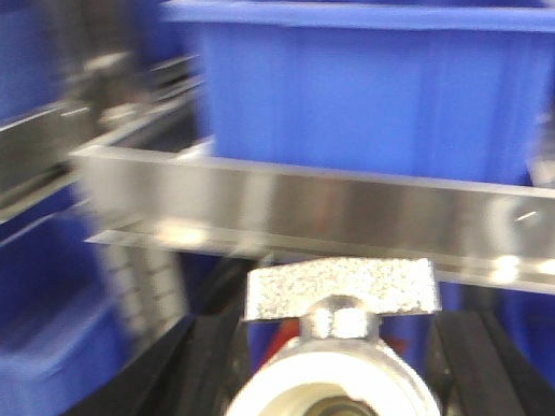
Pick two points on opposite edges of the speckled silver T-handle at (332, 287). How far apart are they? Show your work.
Real size ~ 4.1 cm
Edges: (246, 291), (434, 283)
Size in pixels = sqrt((434 - 246)**2 + (291 - 283)**2) = 188 px
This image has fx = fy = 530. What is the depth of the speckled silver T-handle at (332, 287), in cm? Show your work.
Depth = focal length * real size / size in pixels = 530 * 4.1 / 188 = 11.6 cm
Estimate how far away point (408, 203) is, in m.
0.478
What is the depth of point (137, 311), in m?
0.694
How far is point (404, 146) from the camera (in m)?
0.481
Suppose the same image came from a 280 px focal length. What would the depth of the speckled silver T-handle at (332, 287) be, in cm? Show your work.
Depth = focal length * real size / size in pixels = 280 * 4.1 / 188 = 6.1 cm
